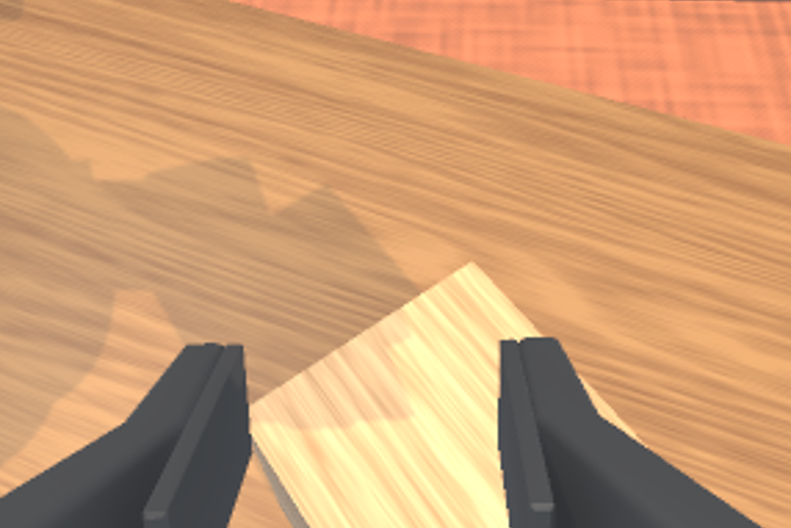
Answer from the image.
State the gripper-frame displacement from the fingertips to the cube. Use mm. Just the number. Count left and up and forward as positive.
-5, -28, 20
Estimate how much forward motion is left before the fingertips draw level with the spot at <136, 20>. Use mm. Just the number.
202
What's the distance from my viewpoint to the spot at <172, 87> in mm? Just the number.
279
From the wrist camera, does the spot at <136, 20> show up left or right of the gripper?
left
